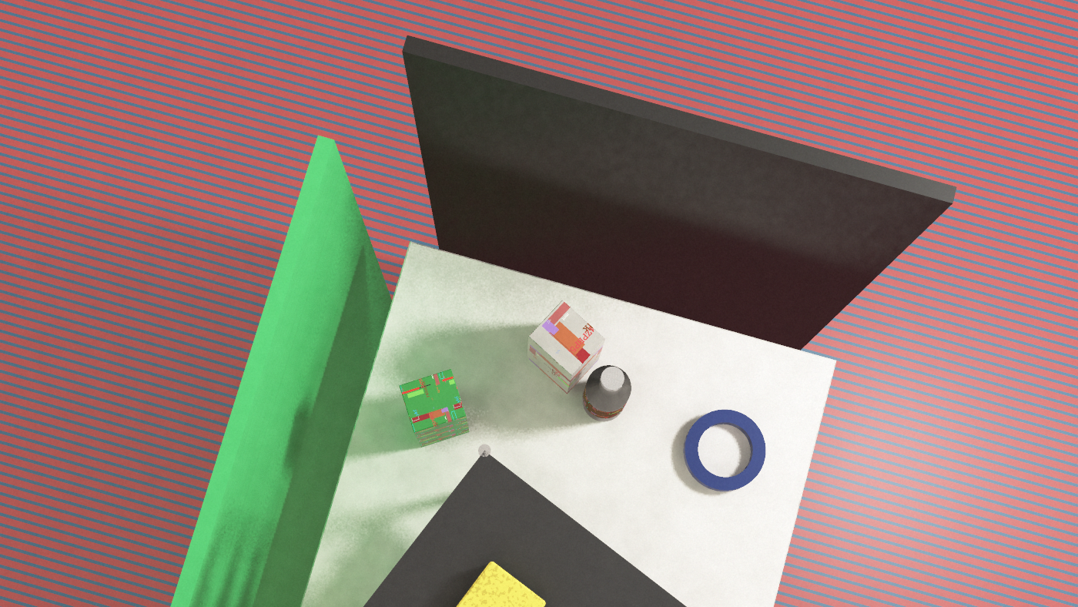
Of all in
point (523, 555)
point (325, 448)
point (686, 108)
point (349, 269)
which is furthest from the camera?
point (686, 108)

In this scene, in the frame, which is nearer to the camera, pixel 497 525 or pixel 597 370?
pixel 497 525

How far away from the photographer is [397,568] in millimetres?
1990

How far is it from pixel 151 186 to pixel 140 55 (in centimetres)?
25.9

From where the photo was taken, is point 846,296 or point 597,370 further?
point 846,296

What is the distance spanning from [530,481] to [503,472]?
562mm

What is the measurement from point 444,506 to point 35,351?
166.9 centimetres

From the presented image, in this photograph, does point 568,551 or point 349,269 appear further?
point 349,269

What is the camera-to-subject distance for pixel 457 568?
1991 mm

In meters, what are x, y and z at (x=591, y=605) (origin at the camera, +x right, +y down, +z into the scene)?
(0.057, 0.325, 1.987)

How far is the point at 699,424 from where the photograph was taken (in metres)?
2.56

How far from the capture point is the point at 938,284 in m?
3.49

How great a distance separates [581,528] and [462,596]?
0.15 metres

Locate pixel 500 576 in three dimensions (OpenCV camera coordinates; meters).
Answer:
(-0.041, 0.290, 1.966)

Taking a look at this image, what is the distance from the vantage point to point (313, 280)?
2331mm

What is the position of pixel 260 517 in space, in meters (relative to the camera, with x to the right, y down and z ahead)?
(-0.368, 0.282, 2.446)

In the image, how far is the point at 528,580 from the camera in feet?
6.53

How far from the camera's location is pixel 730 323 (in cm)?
311.6

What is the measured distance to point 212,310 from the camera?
3.46 m

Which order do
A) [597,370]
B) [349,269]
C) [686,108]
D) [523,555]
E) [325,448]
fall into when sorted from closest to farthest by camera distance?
[523,555] < [597,370] < [349,269] < [325,448] < [686,108]

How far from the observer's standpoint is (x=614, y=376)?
236.2cm

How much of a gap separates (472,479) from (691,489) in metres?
0.63

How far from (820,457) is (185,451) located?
1.17m
